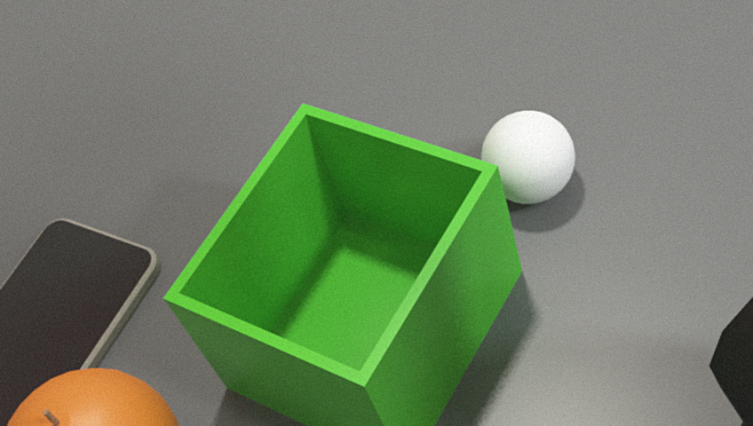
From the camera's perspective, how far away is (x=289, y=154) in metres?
0.515

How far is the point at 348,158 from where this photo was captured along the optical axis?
0.530 metres

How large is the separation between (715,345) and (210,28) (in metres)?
0.338

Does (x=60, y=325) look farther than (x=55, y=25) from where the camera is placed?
No

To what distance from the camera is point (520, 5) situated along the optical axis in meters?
0.635

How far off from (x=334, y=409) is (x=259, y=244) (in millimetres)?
83

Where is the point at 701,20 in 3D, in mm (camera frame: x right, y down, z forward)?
(164, -97, 601)

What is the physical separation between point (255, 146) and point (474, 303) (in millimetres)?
173

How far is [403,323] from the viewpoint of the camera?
0.446 metres

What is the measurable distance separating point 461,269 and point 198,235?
0.555 feet

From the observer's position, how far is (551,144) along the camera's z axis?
1.739 ft

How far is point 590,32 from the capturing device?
2.013 feet

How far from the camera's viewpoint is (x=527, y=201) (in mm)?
544

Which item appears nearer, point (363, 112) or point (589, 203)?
point (589, 203)

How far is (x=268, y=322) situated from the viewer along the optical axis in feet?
1.785

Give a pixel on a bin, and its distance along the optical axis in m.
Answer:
(350, 273), 0.557 m

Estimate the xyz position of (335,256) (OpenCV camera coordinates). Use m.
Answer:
(-0.020, 0.020, 0.564)
